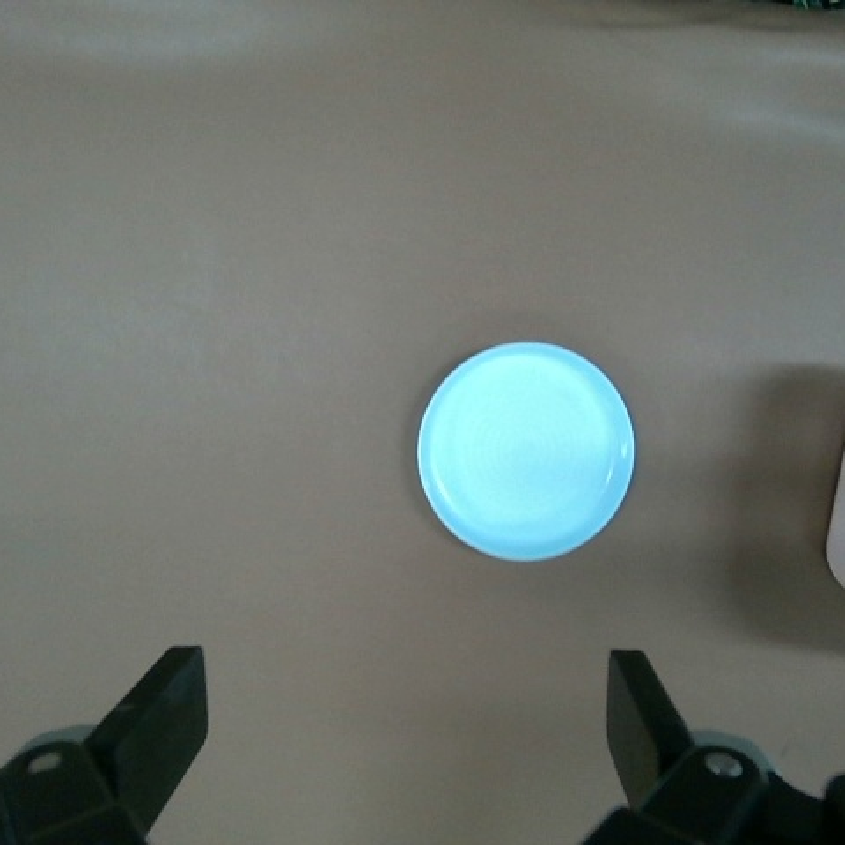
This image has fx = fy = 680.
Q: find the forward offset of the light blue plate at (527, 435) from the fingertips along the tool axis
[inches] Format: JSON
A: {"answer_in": 17.2}
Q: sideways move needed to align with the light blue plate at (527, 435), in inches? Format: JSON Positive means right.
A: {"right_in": 3.1}
